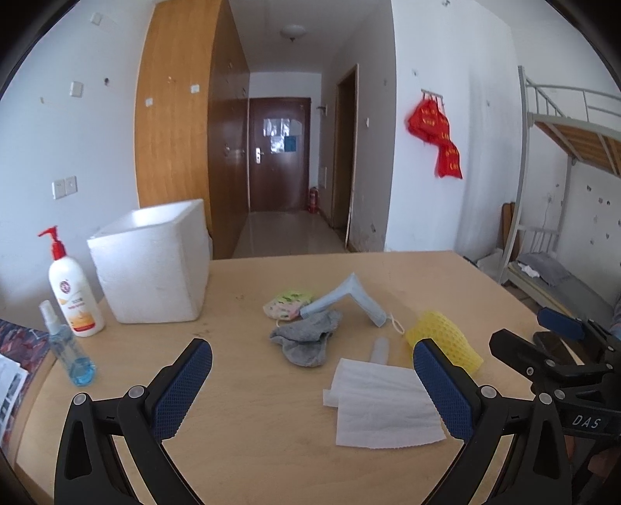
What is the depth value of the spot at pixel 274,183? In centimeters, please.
384.3

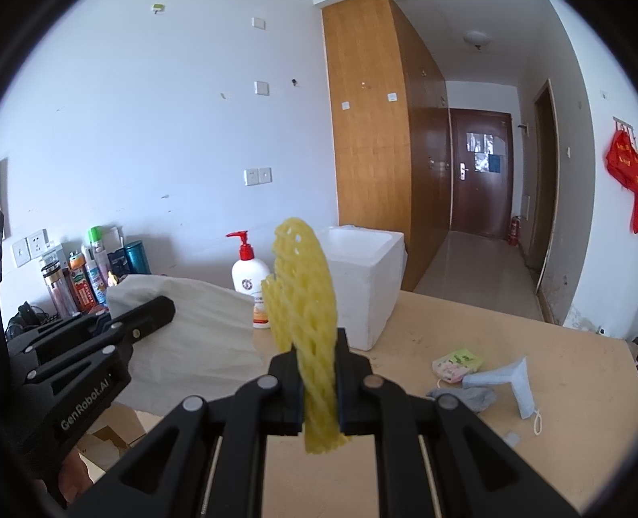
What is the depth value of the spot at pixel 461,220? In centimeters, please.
346.1

